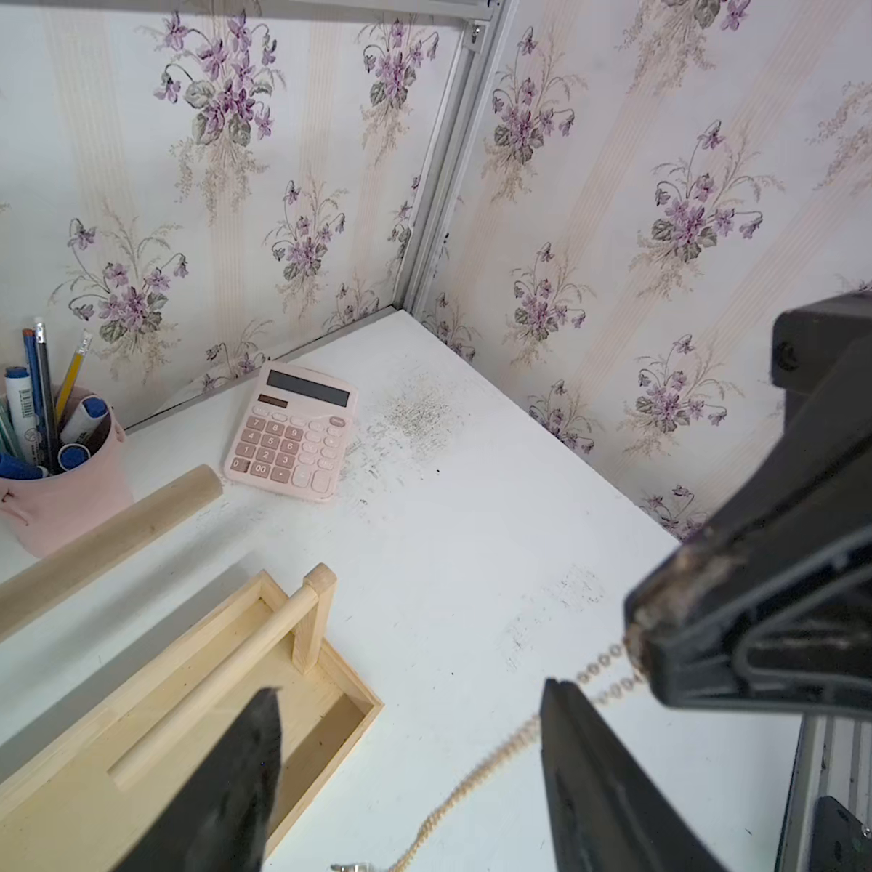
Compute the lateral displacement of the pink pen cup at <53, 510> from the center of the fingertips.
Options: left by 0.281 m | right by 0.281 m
left by 0.281 m
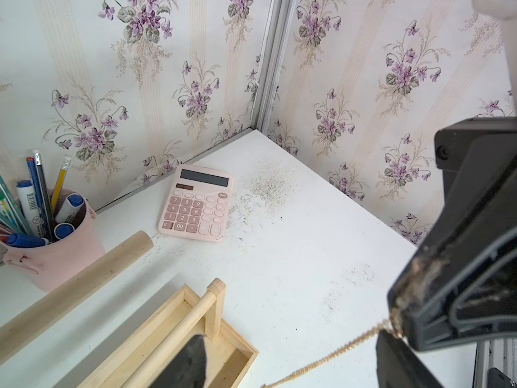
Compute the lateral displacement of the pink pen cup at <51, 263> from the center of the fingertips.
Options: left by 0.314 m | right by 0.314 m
left by 0.314 m
